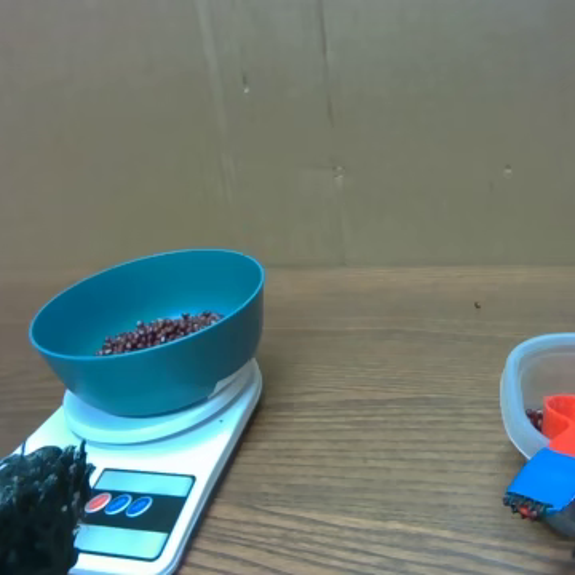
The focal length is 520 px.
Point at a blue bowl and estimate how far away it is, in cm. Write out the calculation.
Pixel: (147, 382)
Edges: (53, 369), (261, 299)
Size in the image = sqrt((261 - 53)^2 + (369 - 299)^2) = 219 px
Actual size ≈ 13.8 cm
Distance = focal length * actual size / size in the image = 520 * 13.8 / 219 = 32.8 cm
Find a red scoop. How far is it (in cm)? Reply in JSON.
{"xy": [574, 425], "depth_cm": 25.9}
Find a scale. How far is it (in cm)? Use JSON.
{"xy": [158, 456], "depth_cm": 34.1}
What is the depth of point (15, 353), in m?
0.538
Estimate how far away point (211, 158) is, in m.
0.634
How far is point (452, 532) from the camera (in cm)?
29.1
